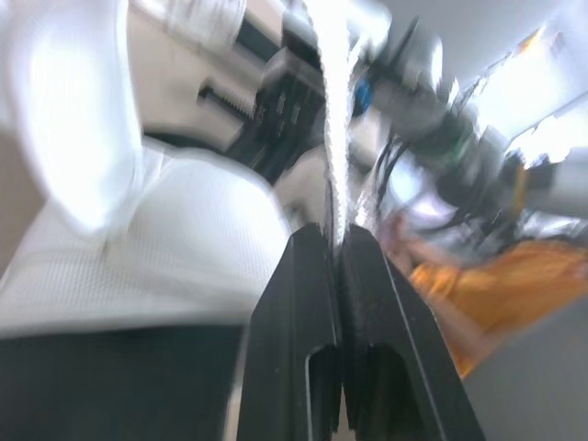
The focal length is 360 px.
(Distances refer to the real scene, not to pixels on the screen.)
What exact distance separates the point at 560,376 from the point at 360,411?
10.22 inches

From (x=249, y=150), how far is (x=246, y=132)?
0.56 inches

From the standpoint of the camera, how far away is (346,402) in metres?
0.063

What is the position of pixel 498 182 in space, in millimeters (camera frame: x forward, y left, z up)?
(335, -189, 34)

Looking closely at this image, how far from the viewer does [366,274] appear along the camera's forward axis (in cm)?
6.8

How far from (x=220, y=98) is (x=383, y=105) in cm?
13.3

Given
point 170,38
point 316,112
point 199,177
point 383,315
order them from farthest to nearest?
point 170,38, point 316,112, point 199,177, point 383,315

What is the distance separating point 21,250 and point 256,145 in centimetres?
12.6

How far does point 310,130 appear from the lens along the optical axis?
0.217 m

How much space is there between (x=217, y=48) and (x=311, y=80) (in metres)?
0.168

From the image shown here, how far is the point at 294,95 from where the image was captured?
0.212m

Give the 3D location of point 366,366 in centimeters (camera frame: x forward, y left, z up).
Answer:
(5.8, -1.1, -2.4)

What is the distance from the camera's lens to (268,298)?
0.216 feet

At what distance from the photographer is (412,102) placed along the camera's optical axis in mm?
285

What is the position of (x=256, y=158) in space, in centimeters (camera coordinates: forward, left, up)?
(20.6, 2.2, 3.4)

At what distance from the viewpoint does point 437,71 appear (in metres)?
0.270

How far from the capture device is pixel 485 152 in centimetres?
32.3

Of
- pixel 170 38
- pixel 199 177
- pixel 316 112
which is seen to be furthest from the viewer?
pixel 170 38

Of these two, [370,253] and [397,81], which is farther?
[397,81]

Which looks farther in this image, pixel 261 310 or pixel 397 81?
pixel 397 81

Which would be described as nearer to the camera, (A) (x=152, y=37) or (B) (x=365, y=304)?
(B) (x=365, y=304)

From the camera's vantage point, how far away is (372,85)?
11.06 inches

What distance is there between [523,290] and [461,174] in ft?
2.504
